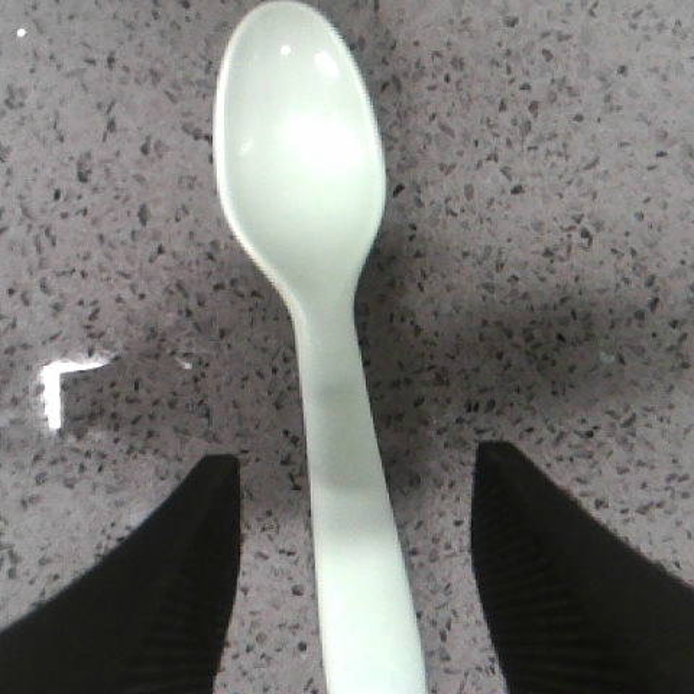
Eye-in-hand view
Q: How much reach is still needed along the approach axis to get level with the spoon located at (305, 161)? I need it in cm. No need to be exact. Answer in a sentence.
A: To be level with the spoon located at (305, 161), the gripper must still advance 4 cm.
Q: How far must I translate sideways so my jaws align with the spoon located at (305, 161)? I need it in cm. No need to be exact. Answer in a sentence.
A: The left/right displacement of the spoon located at (305, 161) relative to the tool tip is 1 cm left.
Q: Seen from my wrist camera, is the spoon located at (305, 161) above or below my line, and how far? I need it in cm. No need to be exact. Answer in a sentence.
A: In the wrist view, the vertical jog that puts the tool tip in line with the spoon located at (305, 161) is 5 cm up.
